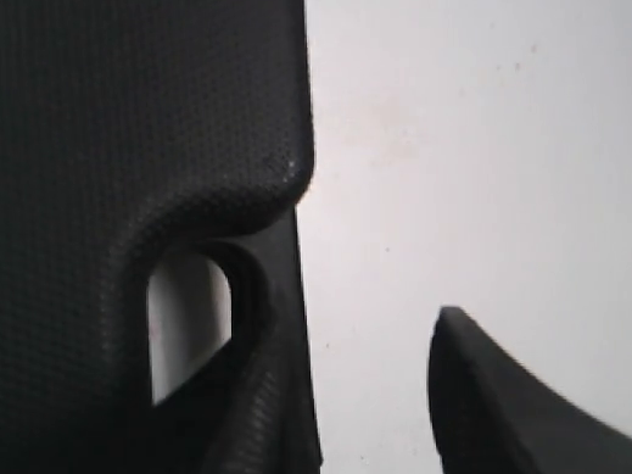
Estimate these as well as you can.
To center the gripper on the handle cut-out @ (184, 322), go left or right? Left
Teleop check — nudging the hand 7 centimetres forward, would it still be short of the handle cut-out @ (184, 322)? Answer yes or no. No
